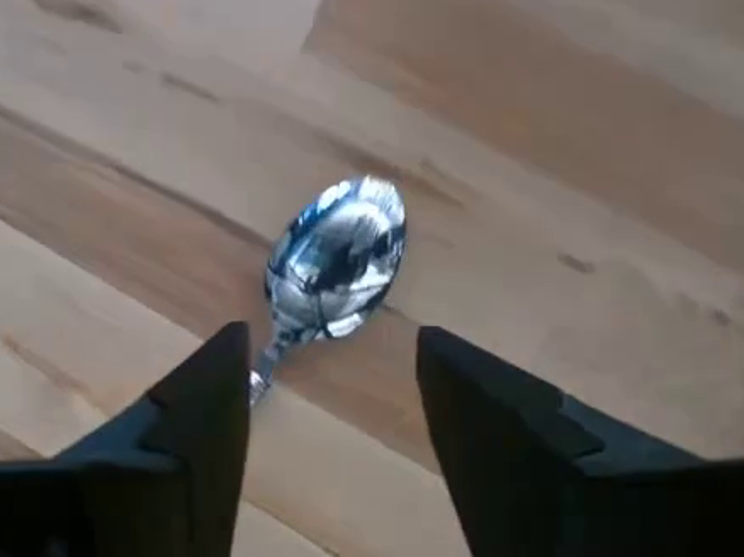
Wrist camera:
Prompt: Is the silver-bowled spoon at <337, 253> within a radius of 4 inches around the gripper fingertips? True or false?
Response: true

